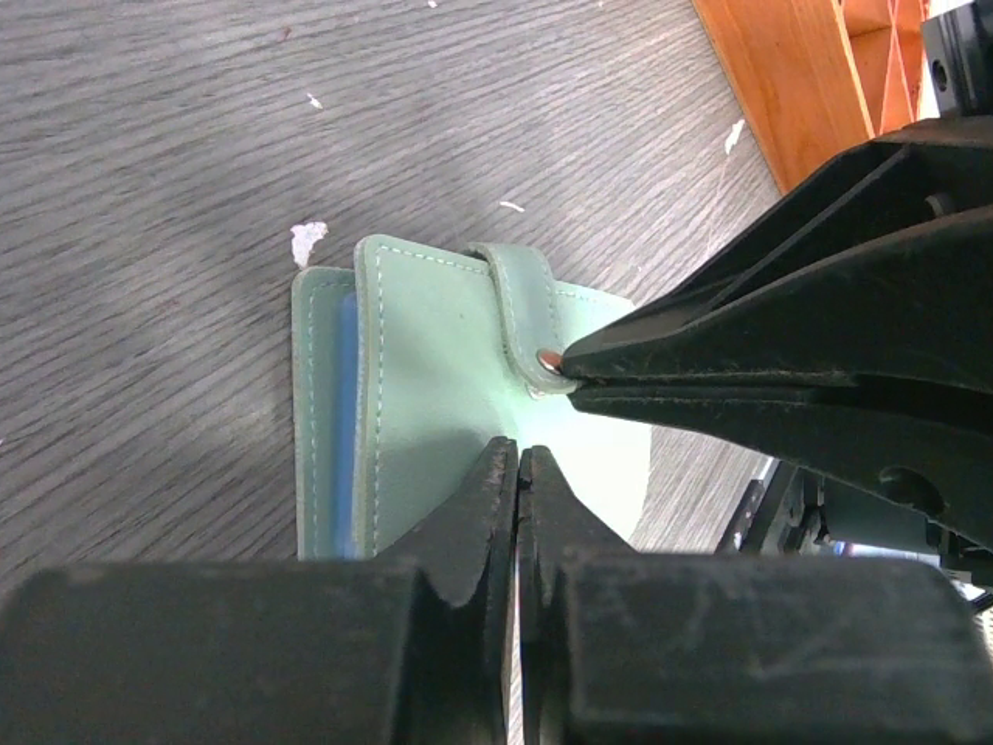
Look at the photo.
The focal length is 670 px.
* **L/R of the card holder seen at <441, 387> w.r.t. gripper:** Left
